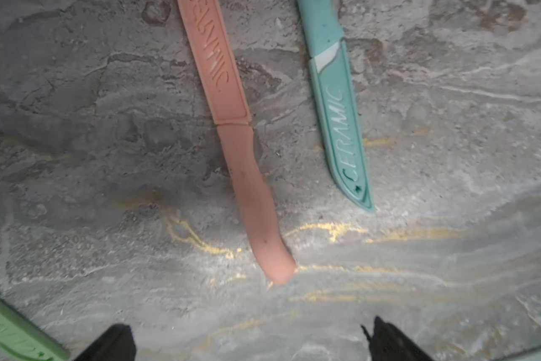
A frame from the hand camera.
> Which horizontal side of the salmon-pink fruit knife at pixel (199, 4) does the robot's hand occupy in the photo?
Right
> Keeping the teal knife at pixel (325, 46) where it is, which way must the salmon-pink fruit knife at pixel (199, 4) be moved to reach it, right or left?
Right
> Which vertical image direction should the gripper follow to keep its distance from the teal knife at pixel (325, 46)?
Down
